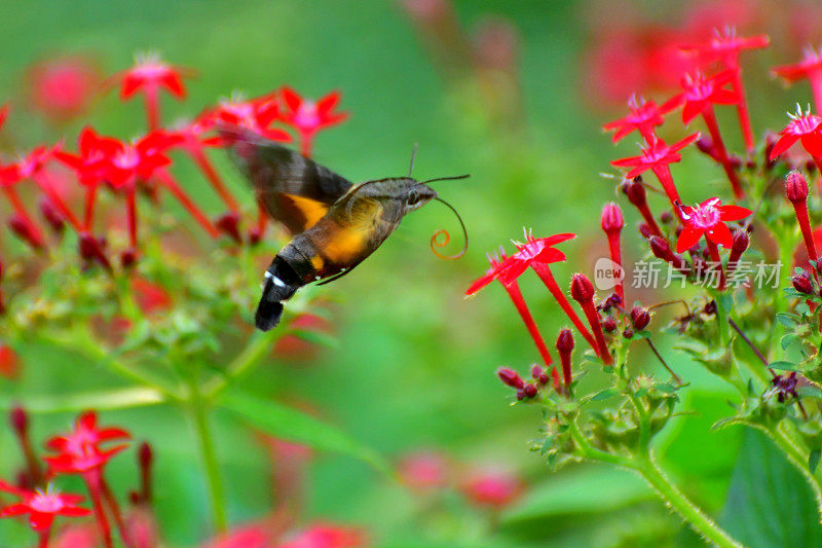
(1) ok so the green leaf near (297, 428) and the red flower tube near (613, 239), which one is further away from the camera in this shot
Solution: the green leaf
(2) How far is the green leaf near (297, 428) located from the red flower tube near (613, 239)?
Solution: 9.3 cm
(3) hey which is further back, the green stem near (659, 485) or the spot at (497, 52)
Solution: the spot at (497, 52)
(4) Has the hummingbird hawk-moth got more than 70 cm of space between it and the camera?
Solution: no
